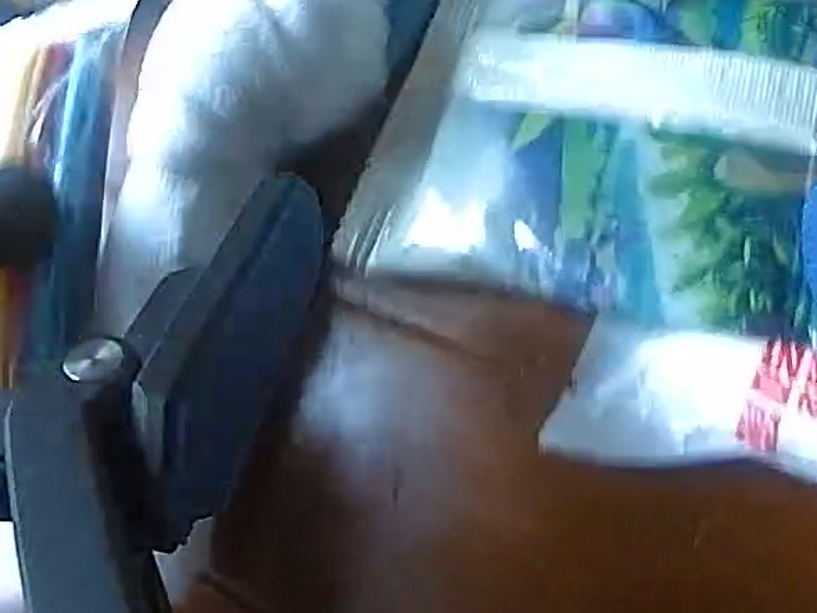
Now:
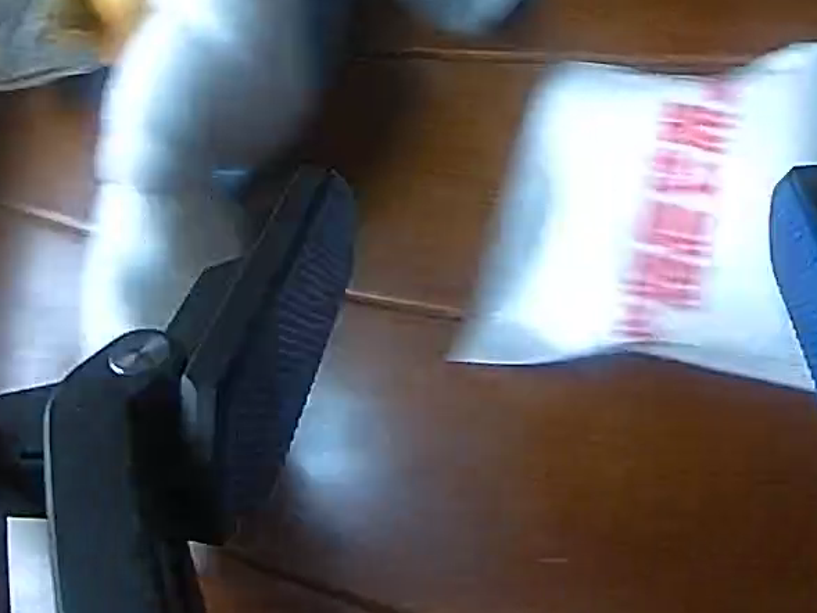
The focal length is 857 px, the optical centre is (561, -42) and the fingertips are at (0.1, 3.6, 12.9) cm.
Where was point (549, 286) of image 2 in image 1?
[665, 367]
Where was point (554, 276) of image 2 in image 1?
[671, 356]
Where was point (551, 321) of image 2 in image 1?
[664, 410]
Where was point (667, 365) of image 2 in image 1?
[785, 477]
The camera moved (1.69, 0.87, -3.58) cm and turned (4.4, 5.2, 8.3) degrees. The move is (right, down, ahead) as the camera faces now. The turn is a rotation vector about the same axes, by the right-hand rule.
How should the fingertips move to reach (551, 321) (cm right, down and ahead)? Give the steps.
In image 1: (664, 410)
Lens distortion: too large to triangulate
Depth ≈ 15.1 cm
Right of the camera ≈ -0.2 cm
Down from the camera ≈ 6.8 cm
From the fingertips = (right, down, depth) − fingertips = (-0.2, 6.8, 15.1) − (0.1, 3.6, 12.9) = (-0.3, 3.2, 2.2) cm
Between the fingers? no
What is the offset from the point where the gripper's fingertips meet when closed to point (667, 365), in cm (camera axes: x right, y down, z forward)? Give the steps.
In image 1: (785, 477)
Lens distortion: too large to triangulate
Depth ≈ 14.7 cm
Right of the camera ≈ 2.0 cm
Down from the camera ≈ 7.6 cm
From the fingertips = (right, down, depth) − fingertips = (2.0, 7.6, 14.7) − (0.1, 3.6, 12.9) = (1.9, 4.0, 1.8) cm
Between the fingers? no
